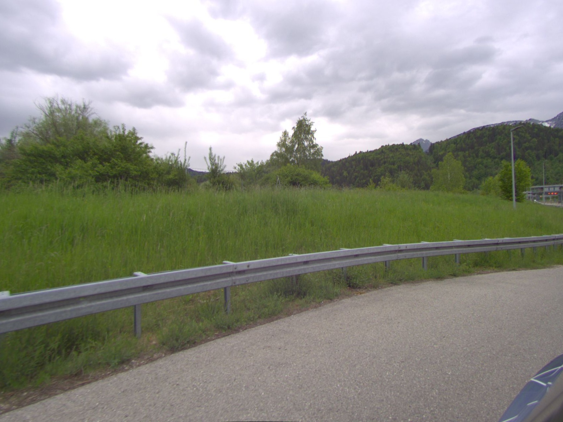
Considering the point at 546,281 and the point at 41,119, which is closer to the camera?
the point at 546,281

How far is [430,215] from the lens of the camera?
47.7 ft

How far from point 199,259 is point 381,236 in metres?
5.60

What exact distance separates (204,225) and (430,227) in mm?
8460

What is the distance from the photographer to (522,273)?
832 cm

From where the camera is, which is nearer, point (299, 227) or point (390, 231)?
point (299, 227)

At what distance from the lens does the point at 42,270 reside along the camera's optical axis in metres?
4.79

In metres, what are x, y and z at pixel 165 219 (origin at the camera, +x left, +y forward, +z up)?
(2.62, 7.70, -0.19)

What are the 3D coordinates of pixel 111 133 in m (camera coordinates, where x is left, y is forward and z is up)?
(6.38, 12.71, 2.79)

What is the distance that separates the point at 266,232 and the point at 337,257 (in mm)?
3291

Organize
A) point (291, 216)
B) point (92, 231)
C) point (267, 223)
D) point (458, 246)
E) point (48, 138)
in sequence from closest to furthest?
point (92, 231), point (458, 246), point (267, 223), point (291, 216), point (48, 138)

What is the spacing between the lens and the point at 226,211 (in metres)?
9.56

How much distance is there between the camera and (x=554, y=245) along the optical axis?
43.3ft

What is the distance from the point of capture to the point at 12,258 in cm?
509

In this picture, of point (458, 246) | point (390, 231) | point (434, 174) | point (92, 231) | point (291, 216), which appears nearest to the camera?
point (92, 231)

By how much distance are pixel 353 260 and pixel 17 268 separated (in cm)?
529

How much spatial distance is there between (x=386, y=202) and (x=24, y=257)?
46.3ft

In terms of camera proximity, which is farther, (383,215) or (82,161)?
(383,215)

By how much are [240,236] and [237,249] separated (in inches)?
20.2

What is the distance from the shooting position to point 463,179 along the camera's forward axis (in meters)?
59.7

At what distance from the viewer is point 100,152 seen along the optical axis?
41.9 ft

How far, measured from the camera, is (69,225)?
6.59 metres

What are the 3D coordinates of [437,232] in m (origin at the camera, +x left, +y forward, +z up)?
(-5.29, 12.24, -0.70)
